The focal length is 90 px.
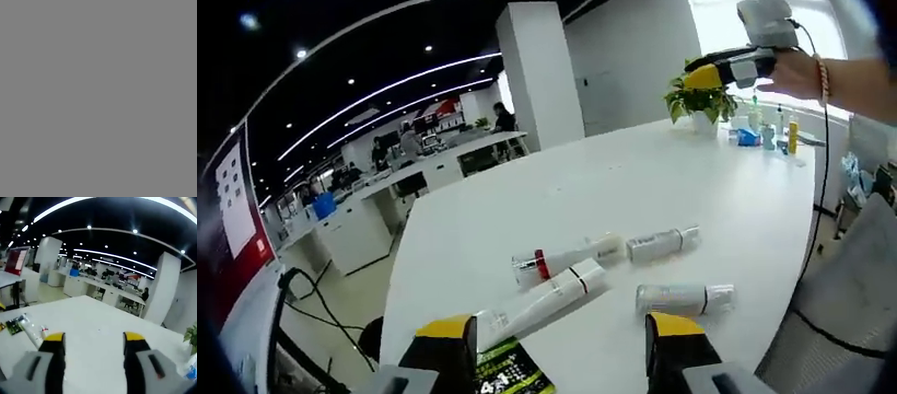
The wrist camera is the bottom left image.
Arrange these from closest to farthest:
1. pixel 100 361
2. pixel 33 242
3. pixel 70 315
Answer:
1. pixel 100 361
2. pixel 70 315
3. pixel 33 242

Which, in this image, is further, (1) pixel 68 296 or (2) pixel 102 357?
(1) pixel 68 296

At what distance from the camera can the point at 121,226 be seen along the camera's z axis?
6.533ft

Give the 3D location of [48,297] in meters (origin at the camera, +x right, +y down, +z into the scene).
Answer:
(-1.576, 0.061, 2.424)

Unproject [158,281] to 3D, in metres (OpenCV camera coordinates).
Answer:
(1.768, -0.397, 2.050)

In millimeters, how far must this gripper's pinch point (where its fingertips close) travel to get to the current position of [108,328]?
494

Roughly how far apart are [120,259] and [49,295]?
4513 mm

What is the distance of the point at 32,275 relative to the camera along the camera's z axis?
1541mm

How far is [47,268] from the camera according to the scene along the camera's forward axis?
3.716 meters

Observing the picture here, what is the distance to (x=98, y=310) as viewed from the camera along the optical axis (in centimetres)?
85.4

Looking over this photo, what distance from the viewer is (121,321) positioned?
29.15 inches

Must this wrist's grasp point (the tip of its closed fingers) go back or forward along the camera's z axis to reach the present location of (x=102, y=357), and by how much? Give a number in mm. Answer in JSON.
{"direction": "forward", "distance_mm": 194}

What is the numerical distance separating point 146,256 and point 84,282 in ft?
10.989

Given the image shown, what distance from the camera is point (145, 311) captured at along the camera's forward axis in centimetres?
245.5

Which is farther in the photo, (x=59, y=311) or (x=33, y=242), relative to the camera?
(x=33, y=242)

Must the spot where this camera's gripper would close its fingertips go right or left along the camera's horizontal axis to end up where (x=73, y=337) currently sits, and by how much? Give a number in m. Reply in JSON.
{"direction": "left", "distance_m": 0.133}

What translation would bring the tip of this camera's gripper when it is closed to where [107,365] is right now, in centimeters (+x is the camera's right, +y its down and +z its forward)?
(4.1, 25.3, 15.3)

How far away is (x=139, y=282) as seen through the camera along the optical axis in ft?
15.196

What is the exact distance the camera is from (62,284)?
3.841 meters

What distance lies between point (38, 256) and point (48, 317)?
463.3 cm

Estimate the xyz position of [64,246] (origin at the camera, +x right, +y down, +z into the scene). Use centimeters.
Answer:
(-230.5, -337.6, 492.3)

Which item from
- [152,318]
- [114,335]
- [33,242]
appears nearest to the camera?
[114,335]

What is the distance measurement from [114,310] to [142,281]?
14.932ft

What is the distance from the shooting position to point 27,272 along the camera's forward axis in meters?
1.495

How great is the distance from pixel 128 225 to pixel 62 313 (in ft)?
9.249

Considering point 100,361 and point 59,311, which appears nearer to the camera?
point 100,361

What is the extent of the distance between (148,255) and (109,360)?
438.5 cm
